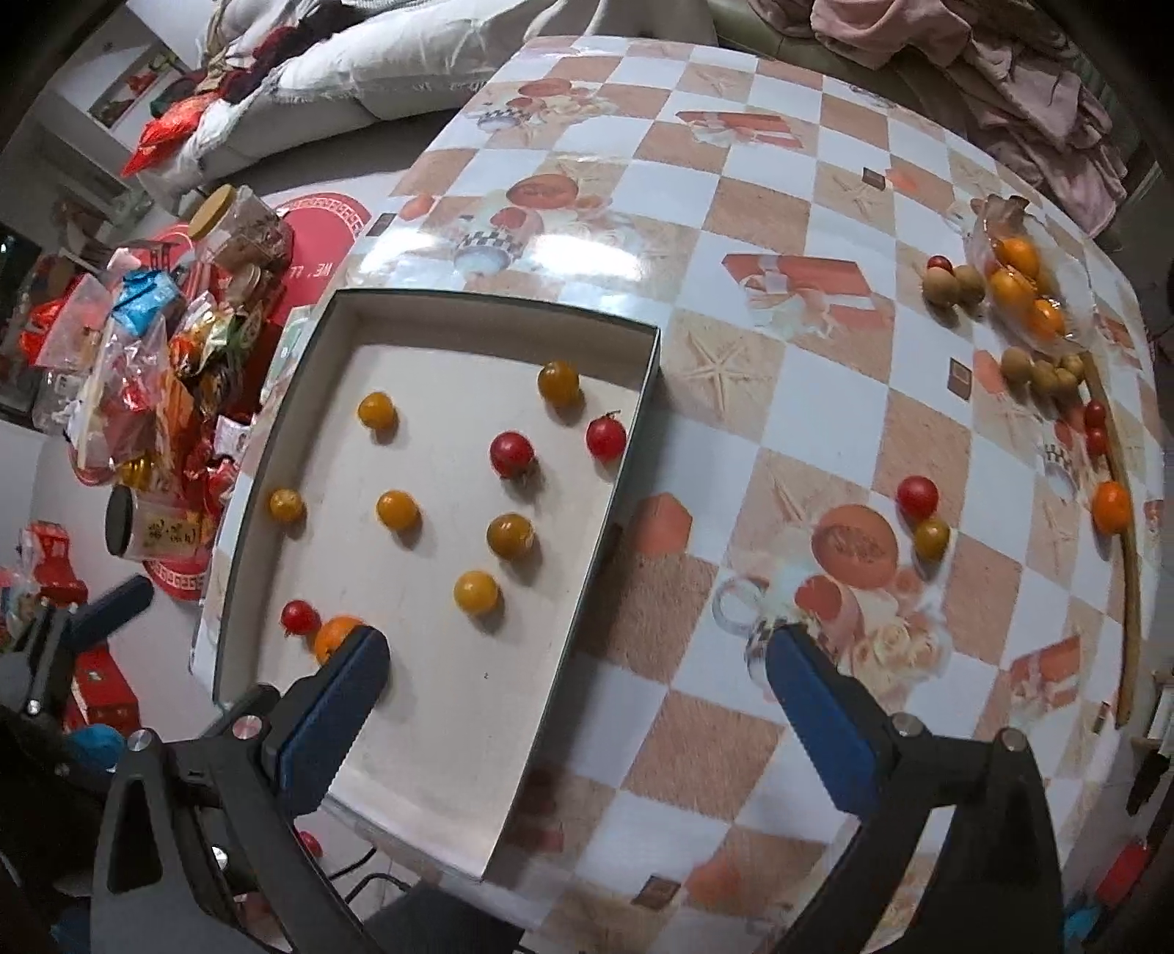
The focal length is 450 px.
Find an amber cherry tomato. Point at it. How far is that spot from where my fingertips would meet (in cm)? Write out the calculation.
Where the fingertips would meet: pixel (580, 625), depth ≈ 12.9 cm
Amber cherry tomato: pixel (556, 379), depth ≈ 21.8 cm
Forward = object depth − fingertip depth = 21.8 − 12.9 = 8.9 cm
Right of the fingertips ≈ -1.1 cm
Down from the fingertips ≈ -9.7 cm
Distance = √(forward² + right² + down²) = √(8.9² + (-1.1)² + (-9.7)²) = 13.2 cm
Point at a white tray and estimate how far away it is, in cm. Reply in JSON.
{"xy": [434, 766], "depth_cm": 21.0}
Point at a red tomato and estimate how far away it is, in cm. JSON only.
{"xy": [915, 492], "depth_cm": 18.0}
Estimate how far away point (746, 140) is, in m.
0.247
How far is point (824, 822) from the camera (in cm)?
17.3
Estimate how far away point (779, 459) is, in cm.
21.1
